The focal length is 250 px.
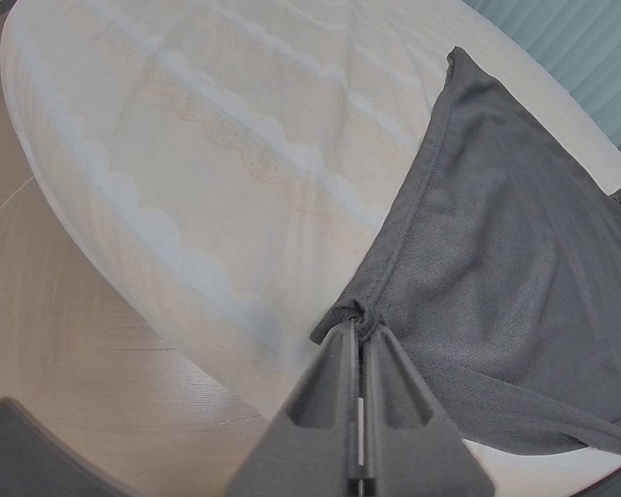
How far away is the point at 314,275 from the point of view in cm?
11.5

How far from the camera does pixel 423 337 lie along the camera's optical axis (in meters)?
0.11

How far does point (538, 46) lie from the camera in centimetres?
73.7

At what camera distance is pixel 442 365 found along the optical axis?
111mm

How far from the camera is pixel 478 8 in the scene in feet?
2.58

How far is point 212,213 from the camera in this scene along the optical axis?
0.11m

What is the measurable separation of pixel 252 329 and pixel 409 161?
13.5 cm

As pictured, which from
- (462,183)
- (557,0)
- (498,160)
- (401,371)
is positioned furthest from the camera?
(557,0)

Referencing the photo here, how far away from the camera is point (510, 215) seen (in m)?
0.16

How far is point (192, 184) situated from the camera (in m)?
0.11

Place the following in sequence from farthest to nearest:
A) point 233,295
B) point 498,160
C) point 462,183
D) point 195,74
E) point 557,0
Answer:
point 557,0, point 498,160, point 462,183, point 195,74, point 233,295

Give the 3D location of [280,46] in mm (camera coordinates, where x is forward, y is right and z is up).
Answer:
(160, -29, 152)

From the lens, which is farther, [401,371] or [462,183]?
[462,183]

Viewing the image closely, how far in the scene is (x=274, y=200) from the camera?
0.12m

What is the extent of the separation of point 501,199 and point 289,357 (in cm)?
18.1

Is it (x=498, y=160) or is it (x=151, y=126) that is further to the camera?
(x=498, y=160)

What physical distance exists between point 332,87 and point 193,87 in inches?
3.68

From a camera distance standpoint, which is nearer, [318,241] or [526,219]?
[318,241]

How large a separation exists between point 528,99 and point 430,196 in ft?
1.40

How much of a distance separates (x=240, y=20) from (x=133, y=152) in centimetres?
15.2

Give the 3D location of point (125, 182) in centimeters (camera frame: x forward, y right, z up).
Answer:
(10.8, -8.9, 2.7)

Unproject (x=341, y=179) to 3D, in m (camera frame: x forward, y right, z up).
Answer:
(0.134, 0.016, 0.037)

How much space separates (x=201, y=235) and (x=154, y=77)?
10.8 cm
